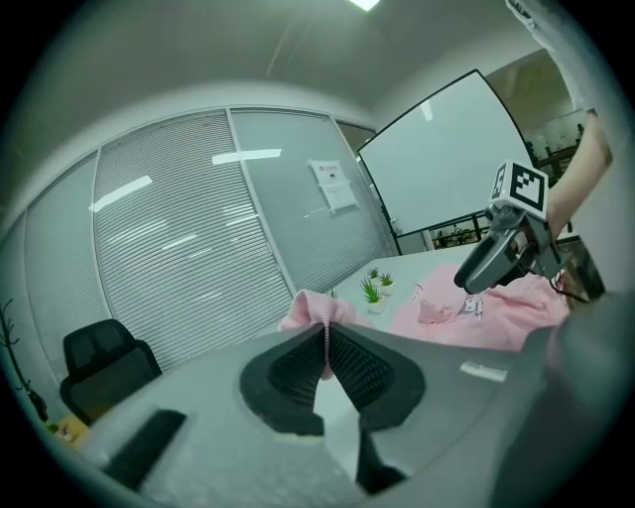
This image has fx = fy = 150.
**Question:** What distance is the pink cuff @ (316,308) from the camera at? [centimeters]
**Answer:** 11.7 cm

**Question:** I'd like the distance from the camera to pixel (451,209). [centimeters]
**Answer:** 86.5 cm

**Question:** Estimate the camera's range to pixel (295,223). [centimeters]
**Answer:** 99.7 cm

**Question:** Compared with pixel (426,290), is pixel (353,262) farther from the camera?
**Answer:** yes

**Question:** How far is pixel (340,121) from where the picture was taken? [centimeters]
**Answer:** 148.7 cm

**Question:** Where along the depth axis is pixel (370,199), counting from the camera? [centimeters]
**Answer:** 144.6 cm

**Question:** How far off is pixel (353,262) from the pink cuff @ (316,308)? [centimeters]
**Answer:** 111.3 cm

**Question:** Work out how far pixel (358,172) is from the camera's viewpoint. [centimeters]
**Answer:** 143.2 cm

